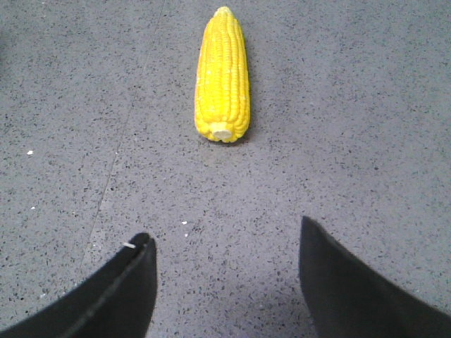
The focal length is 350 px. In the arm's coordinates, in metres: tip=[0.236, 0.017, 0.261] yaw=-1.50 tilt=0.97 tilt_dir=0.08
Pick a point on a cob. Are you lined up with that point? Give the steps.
Cob: pixel (221, 98)
Going straight down, the gripper lands at: (238, 334)
Gap right in the image ~ -0.007 m
Gap up in the image ~ 0.178 m
Image right, in the arm's axes = (cos(yaw), sin(yaw)) = (cos(-1.50), sin(-1.50)) = (0.071, -0.997)
Image up, in the arm's axes = (-sin(yaw), cos(yaw)) = (0.997, 0.071)
Move = gap right * image right + gap up * image up = -0.007 * (0.071, -0.997) + 0.178 * (0.997, 0.071) = (0.177, 0.020) m
Target = tip + move = (0.236, 0.017) + (0.177, 0.020) = (0.413, 0.037) m
Length of the move = sqrt(0.177**2 + 0.020**2) = 0.178 m
Lined up (within 0.02 m)? 0.178 >= 0.02, so no
